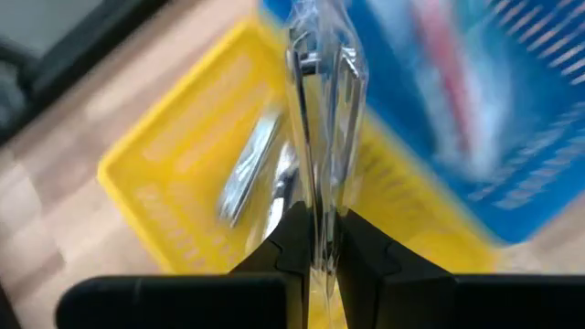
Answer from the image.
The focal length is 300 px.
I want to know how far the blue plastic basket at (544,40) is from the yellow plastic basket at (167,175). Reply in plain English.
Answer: roughly 227 mm
